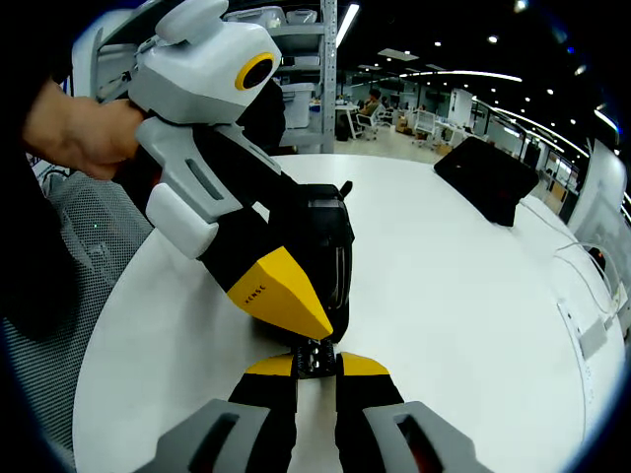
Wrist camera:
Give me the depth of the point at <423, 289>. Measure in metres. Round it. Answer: 0.17
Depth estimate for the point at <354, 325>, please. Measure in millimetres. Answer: 150
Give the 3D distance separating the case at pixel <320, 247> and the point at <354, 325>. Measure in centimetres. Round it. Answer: 8
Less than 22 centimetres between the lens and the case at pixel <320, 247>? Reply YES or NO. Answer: YES.
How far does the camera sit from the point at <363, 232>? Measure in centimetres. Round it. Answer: 24
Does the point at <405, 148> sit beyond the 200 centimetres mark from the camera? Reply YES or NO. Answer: YES.
